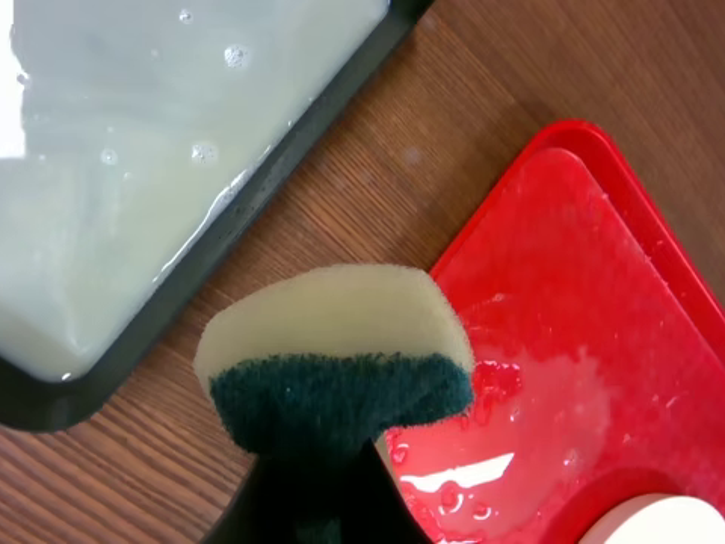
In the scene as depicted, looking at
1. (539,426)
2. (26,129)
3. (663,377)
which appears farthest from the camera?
(663,377)

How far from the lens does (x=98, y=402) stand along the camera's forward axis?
178mm

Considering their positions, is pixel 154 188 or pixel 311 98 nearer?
pixel 154 188

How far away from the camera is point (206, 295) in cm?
22.8

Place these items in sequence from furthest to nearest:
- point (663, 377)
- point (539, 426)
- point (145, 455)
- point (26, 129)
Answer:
point (663, 377), point (539, 426), point (145, 455), point (26, 129)

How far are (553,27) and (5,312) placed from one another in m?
0.333

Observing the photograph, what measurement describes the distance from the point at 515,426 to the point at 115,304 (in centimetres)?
24.7

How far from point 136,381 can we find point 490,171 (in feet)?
0.733

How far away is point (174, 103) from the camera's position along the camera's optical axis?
21.3 centimetres

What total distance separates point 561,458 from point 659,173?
0.685ft

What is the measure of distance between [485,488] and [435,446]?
0.166ft

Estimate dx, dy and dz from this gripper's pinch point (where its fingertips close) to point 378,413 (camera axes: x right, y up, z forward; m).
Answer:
(0.012, 0.012, -0.018)

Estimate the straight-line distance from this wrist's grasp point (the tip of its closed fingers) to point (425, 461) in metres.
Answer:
0.214

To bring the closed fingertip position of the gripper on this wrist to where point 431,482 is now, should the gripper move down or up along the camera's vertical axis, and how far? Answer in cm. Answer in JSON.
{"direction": "down", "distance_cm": 9.0}

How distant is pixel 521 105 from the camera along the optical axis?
302mm

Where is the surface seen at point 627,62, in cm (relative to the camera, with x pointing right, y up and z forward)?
(17.4, 13.8, 33.8)

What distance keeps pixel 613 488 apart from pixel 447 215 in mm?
241

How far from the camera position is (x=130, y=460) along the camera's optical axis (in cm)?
21.9

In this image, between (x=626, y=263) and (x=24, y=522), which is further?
(x=626, y=263)

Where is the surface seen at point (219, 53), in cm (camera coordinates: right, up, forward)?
(-6.6, 10.0, 22.0)

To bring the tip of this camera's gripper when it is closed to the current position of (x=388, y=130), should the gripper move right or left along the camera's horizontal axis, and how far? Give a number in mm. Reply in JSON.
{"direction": "right", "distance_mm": 23}

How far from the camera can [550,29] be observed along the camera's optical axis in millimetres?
308

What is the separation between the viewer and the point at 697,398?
0.394 metres

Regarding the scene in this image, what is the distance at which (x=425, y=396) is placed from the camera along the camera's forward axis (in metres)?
0.079

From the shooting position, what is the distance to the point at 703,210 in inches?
15.07

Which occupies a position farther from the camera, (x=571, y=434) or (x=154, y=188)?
(x=571, y=434)

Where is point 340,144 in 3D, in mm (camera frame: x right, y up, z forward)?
(-12, 66, 253)
